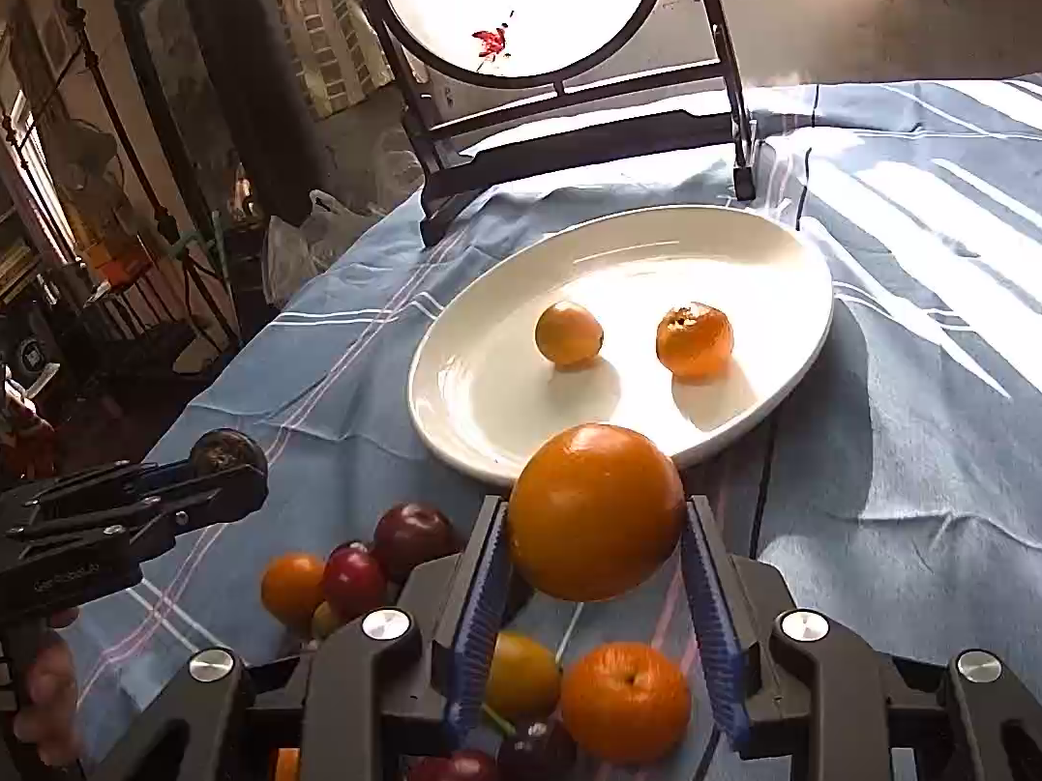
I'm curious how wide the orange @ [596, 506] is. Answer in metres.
Around 0.035 m, I'd say.

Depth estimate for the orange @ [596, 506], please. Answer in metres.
The orange @ [596, 506] sits about 0.112 m away.

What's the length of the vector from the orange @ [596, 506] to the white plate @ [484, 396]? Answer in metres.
About 0.258 m.

